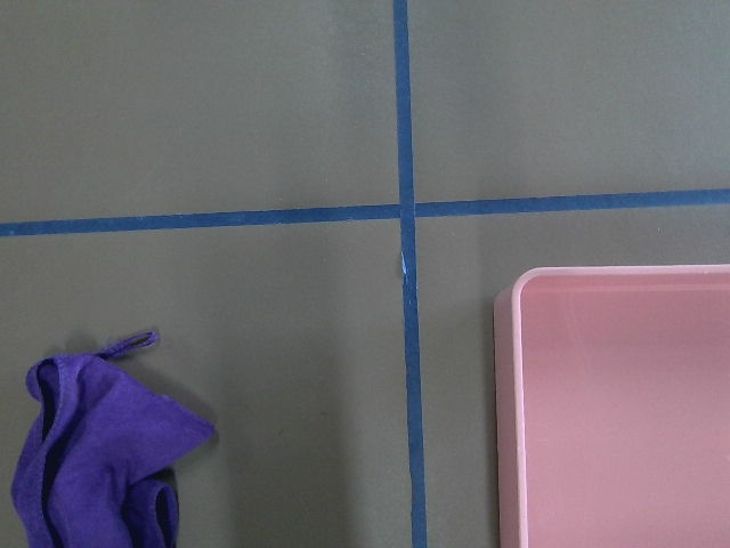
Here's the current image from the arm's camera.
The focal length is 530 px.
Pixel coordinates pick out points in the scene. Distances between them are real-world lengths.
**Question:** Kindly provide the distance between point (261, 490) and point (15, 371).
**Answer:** Approx. 200 millimeters.

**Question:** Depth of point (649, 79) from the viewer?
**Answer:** Approx. 363 millimeters.

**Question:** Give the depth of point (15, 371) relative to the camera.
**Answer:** Approx. 382 millimeters.

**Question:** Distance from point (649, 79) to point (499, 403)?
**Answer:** Approx. 246 millimeters.

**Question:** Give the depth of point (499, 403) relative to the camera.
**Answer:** Approx. 343 millimeters.

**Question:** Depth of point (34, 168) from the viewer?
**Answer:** Approx. 386 millimeters.

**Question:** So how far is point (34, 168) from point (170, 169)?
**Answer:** Approx. 103 millimeters.

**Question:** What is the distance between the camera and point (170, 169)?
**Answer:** Approx. 380 millimeters.

